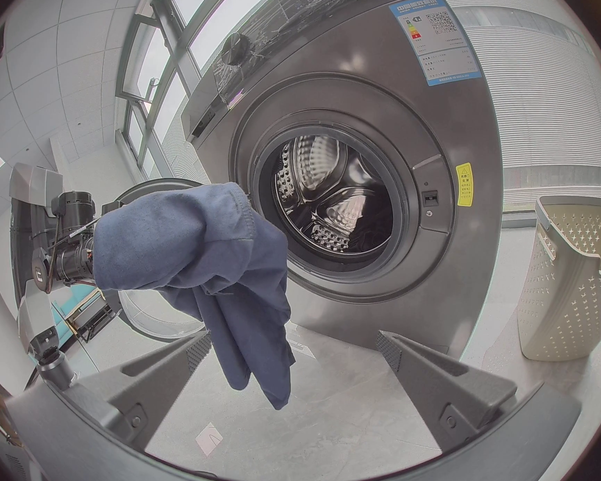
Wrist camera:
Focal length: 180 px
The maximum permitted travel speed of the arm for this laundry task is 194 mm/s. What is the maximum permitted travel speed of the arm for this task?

The maximum permitted travel speed is 194 mm/s.

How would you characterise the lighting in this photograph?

Bright and mostly even.

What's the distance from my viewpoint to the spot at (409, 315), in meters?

0.333

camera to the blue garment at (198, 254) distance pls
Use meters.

0.128

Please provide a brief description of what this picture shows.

A robotic arm holds a blue garment in front of an open front-loading washing machine, with a perforated laundry basket standing to the right.

